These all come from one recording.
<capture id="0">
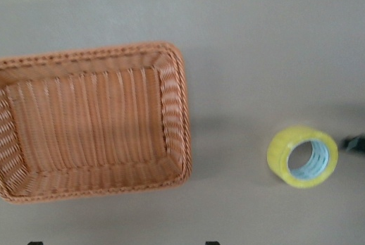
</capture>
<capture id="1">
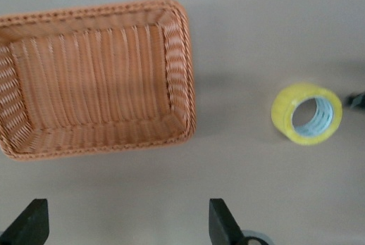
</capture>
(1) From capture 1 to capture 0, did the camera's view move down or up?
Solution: up
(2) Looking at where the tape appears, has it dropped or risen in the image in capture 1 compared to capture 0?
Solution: risen
